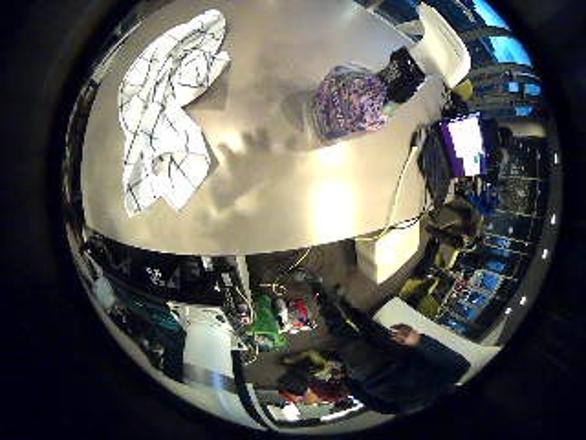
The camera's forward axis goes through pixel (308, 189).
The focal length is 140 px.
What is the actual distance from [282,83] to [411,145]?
0.427 metres

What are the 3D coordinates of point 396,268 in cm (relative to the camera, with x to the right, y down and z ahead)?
(75.1, 75.6, 97.3)

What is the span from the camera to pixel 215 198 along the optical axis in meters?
0.209

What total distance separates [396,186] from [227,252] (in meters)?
0.449

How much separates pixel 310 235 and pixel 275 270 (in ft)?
2.976

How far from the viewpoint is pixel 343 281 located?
1177mm

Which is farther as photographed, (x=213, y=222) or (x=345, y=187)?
(x=345, y=187)

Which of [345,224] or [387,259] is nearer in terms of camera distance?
[345,224]

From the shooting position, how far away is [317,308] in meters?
1.106

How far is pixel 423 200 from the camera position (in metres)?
0.437

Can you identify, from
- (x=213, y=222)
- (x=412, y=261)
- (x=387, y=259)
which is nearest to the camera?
(x=213, y=222)

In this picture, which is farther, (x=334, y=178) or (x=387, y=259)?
(x=387, y=259)

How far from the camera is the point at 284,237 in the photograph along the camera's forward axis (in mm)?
256

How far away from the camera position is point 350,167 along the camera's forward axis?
0.301m

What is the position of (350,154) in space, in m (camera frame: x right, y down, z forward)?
(0.087, -0.064, 0.300)

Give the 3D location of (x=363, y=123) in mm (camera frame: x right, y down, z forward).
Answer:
(66, -76, 162)

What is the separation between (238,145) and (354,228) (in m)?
0.304

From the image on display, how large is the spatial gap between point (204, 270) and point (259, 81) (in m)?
0.758

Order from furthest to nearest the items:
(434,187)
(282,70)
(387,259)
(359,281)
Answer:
(359,281)
(387,259)
(434,187)
(282,70)

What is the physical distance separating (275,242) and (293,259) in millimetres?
871

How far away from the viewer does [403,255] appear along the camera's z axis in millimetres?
994

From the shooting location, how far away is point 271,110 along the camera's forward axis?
235mm

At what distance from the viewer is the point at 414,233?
3.390ft
